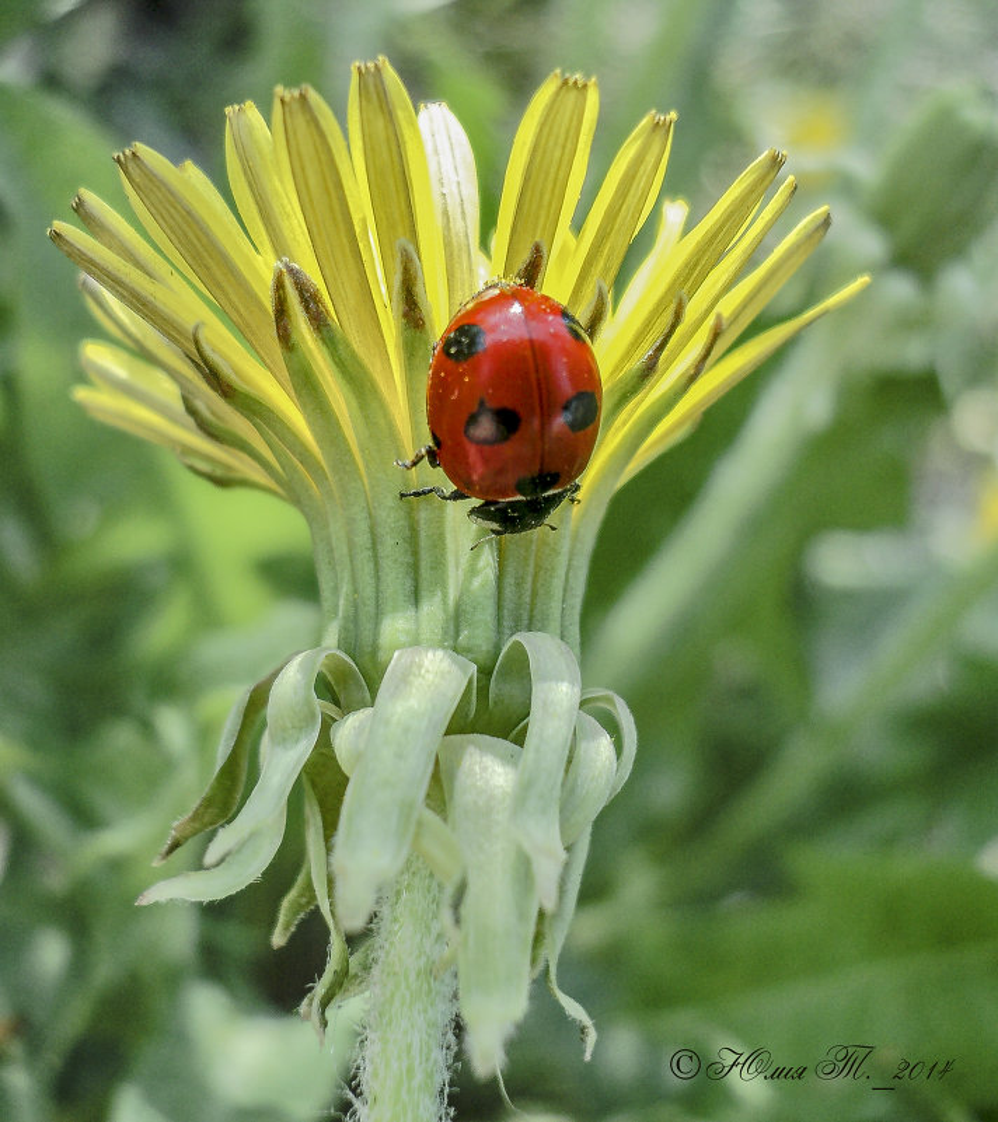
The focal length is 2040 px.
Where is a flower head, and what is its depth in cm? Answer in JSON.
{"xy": [332, 430], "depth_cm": 5.7}
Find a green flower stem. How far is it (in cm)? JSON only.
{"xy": [408, 1007], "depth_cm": 5.6}
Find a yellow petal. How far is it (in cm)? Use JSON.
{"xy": [337, 224], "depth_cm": 5.6}
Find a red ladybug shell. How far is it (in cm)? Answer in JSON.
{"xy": [513, 397], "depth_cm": 5.9}
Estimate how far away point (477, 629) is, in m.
0.057
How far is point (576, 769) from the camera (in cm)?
5.4
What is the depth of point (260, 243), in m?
0.058
